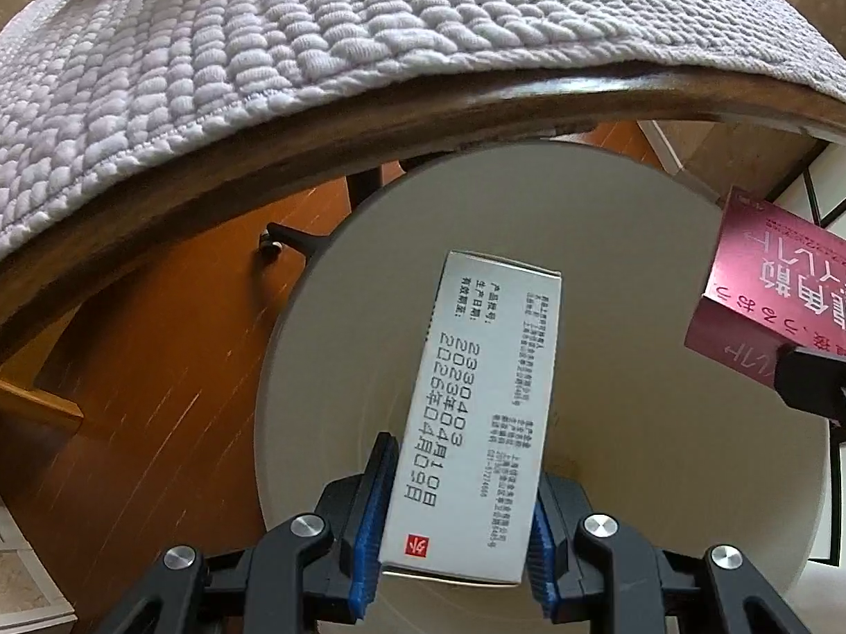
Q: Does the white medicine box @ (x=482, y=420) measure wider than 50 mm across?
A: Nope.
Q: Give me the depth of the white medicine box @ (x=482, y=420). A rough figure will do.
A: Around 9 cm.
